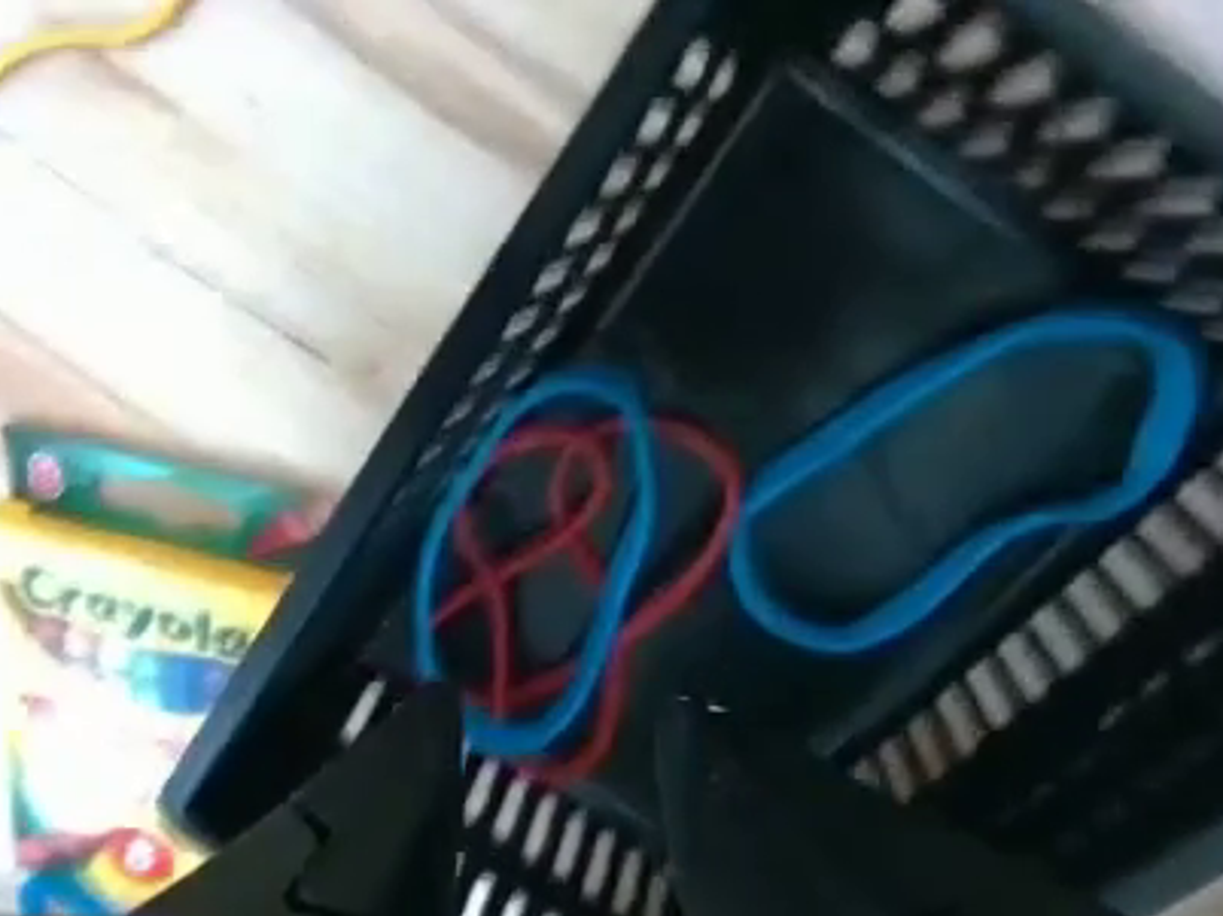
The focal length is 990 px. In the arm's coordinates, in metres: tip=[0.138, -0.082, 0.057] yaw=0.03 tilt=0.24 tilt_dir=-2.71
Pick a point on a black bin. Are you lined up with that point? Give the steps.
Black bin: pixel (1197, 658)
Going straight down, the gripper lands at: (615, 491)
Error right in the image ~ 0.081 m
Error up in the image ~ -0.005 m
Image right, in the arm's axes = (cos(yaw), sin(yaw)) = (cos(0.03), sin(0.03)) = (1.000, 0.030)
Image up, in the arm's axes = (-sin(yaw), cos(yaw)) = (-0.030, 1.000)
Move = error right * image right + error up * image up = 0.081 * (1.000, 0.030) + (-0.005) * (-0.030, 1.000) = (0.081, -0.003) m
Goal = tip + move = (0.138, -0.082) + (0.081, -0.003) = (0.219, -0.085) m
Distance to move = sqrt(0.081**2 + (-0.003)**2) = 0.081 m
Lined up (within 0.02 m)? 0.081 >= 0.02, so no
